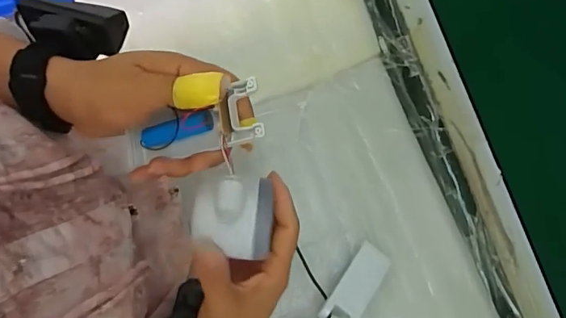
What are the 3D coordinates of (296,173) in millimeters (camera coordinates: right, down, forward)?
(18, 17, 569)

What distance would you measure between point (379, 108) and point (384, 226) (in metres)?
0.142

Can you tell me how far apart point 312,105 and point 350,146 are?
0.069 meters

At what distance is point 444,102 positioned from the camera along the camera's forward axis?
1.877 ft

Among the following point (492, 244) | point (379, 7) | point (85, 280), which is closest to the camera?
point (85, 280)

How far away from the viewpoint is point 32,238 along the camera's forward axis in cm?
26.2

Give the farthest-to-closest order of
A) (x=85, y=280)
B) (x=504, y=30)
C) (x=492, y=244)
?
(x=504, y=30)
(x=492, y=244)
(x=85, y=280)

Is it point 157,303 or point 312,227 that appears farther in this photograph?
point 312,227

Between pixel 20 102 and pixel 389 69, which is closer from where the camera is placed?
pixel 20 102

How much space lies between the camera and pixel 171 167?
0.312 meters

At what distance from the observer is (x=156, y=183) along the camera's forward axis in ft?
1.393

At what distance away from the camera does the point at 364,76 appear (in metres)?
0.569

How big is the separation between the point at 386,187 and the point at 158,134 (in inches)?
12.95

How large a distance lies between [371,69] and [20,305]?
0.449 metres

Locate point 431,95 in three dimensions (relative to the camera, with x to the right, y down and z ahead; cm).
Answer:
(18.7, -8.0, 57.4)

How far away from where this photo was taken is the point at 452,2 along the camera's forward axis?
81.1 centimetres

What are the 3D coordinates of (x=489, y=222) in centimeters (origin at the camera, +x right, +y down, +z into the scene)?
(24.4, 7.3, 54.8)

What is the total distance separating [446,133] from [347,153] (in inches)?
4.87

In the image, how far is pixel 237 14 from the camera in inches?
23.38

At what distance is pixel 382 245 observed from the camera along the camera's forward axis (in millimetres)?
542

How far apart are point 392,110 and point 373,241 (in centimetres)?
16.1

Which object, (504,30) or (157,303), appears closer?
(157,303)

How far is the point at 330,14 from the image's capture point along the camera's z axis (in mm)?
579
